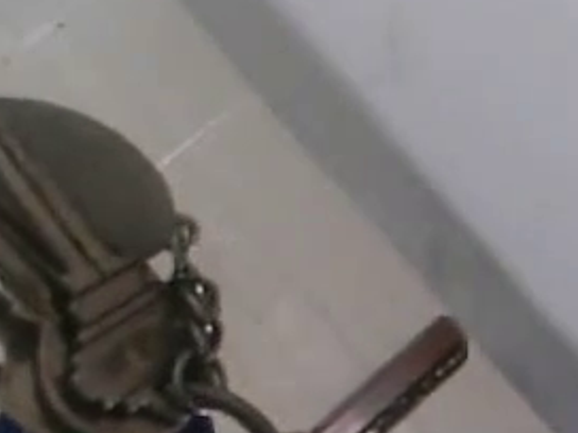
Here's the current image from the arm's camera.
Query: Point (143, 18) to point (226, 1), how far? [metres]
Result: 0.026
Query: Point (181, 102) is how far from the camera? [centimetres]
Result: 31.6
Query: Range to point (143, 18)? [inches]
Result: 12.5
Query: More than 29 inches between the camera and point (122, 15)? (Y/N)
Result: N.
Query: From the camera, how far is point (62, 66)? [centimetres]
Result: 31.2
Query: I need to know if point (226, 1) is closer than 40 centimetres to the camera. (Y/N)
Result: Y.
